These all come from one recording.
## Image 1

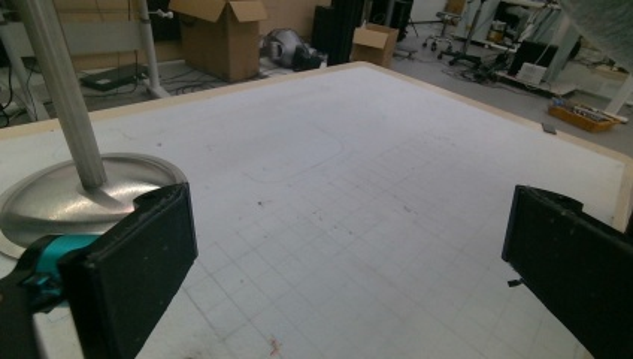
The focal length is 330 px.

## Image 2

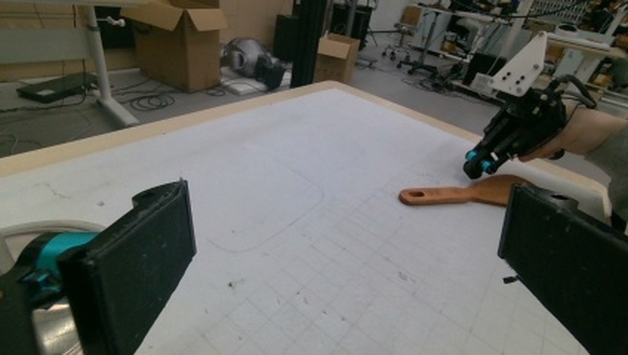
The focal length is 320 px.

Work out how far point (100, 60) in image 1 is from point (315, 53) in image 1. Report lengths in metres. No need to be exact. approximately 1.47 metres
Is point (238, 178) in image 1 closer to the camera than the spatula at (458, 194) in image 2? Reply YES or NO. YES
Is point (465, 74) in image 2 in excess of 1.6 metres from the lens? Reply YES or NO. YES
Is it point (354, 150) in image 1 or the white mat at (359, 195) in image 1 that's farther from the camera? point (354, 150) in image 1
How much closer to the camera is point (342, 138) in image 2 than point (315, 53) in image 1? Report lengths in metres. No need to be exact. 2.02 metres
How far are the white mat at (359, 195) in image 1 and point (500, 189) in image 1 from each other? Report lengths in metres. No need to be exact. approximately 0.18 metres
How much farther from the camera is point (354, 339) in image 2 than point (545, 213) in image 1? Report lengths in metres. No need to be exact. 0.16 metres
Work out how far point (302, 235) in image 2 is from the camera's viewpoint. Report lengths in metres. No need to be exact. approximately 0.31 metres
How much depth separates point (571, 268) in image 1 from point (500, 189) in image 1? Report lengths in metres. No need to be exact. approximately 0.32 metres
